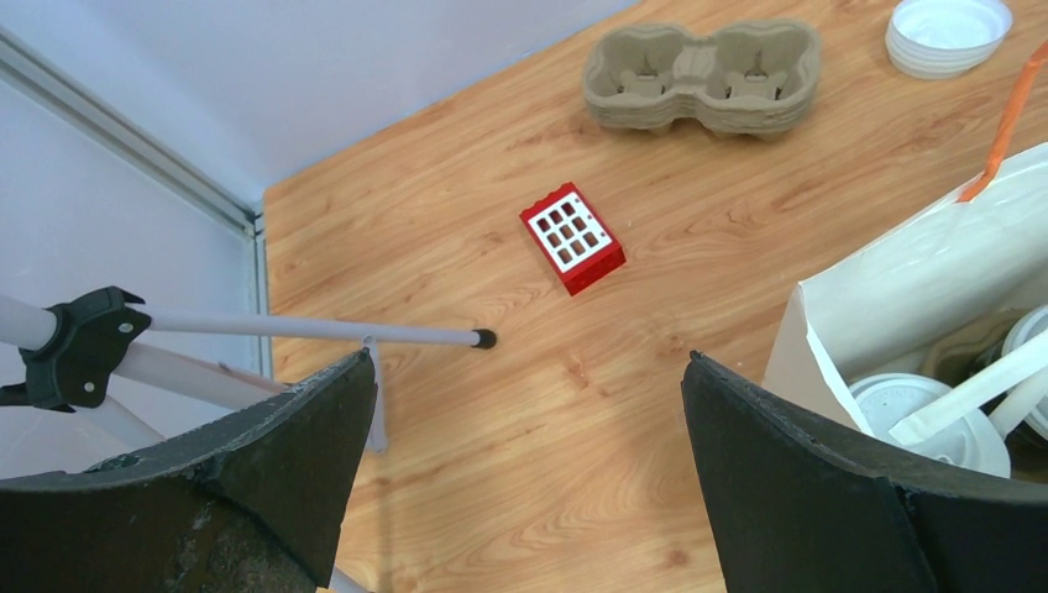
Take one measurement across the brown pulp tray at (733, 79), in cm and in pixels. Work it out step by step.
Physical size ≈ 20.9 cm
Edge pixels: (583, 79), (817, 79)
Size in the image = 817 − 583 = 234 px
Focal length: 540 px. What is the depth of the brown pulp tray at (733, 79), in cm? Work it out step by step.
Depth = focal length × physical size / size in the image = 540 × 20.9 / 234 = 48.2 cm
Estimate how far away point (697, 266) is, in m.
0.494
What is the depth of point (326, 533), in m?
0.113
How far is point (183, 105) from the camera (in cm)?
60.9
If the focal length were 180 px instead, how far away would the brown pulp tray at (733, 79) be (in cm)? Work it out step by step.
Depth = focal length × physical size / size in the image = 180 × 20.9 / 234 = 16.1 cm
